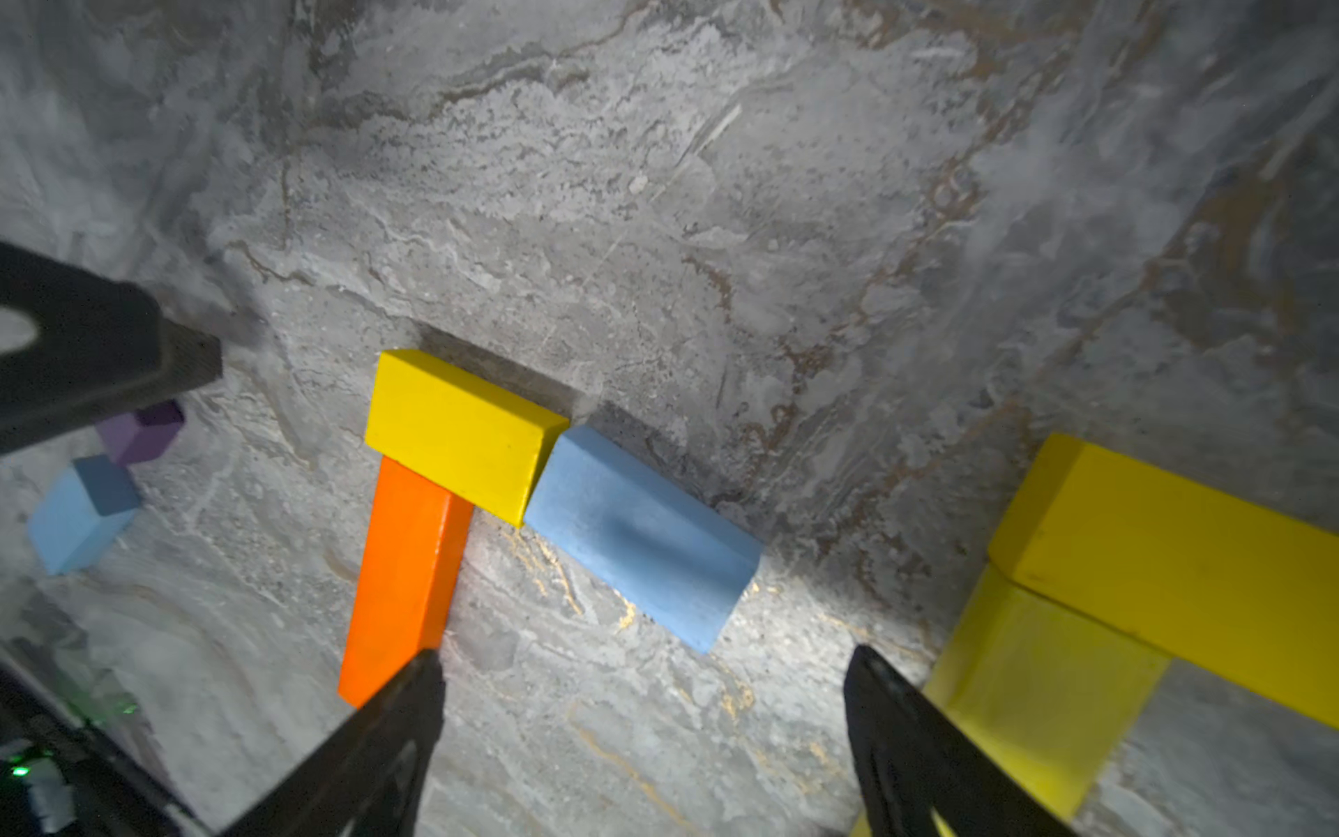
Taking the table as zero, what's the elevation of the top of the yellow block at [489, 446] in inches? 0.6 in.
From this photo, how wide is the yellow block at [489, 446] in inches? 1.3 in.
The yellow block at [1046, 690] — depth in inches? 3.8 in.
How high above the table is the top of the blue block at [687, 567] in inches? 0.7 in.
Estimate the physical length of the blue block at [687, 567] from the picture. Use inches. 2.3 in.
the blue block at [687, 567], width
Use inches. 1.2 in.
